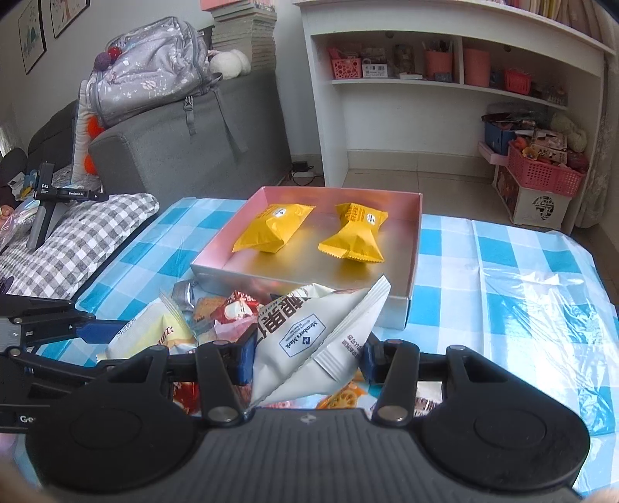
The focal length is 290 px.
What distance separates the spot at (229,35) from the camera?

Roughly 77.4 cm

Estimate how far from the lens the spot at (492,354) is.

Roughly 22.7 cm

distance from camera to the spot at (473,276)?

Roughly 30.4 cm

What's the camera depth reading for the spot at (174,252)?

Roughly 43.6 cm

